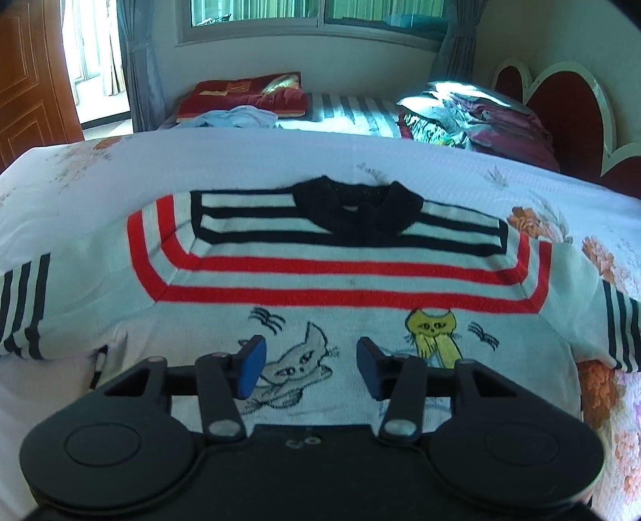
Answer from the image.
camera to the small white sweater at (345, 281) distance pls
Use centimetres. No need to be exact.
27
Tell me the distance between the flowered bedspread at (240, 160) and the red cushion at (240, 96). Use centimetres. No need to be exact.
105
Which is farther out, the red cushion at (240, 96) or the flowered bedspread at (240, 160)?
red cushion
